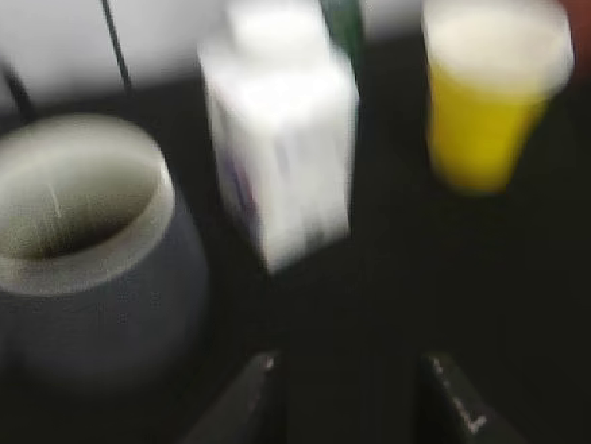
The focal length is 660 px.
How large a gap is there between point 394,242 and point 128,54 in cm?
22.3

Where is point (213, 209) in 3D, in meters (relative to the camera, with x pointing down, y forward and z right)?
(-0.006, 0.358, -0.044)

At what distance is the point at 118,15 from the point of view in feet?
1.378

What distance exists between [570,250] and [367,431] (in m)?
0.145

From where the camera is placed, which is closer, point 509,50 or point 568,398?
point 568,398

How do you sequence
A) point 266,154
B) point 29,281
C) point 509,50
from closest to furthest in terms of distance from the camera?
point 29,281, point 266,154, point 509,50

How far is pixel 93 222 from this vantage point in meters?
0.293

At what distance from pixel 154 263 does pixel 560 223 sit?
8.41 inches

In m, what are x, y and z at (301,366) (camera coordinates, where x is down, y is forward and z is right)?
(0.064, 0.292, 0.003)

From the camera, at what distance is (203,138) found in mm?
400

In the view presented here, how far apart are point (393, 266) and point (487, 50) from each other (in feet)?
0.417

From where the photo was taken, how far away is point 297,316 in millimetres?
310

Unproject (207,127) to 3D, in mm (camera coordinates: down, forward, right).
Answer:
(-57, 407, -53)

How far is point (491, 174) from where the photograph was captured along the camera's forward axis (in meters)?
0.364

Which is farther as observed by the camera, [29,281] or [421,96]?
[421,96]

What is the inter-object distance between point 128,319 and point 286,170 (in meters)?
0.091

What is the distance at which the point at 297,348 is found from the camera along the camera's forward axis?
0.979 feet

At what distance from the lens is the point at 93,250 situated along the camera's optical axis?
0.287 m

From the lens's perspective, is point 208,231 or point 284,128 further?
point 208,231

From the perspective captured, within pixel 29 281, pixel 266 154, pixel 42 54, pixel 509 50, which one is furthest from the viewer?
pixel 42 54

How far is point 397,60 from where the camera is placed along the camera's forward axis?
17.86 inches

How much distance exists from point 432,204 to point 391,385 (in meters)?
0.113

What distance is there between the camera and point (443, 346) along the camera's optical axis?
29.7cm
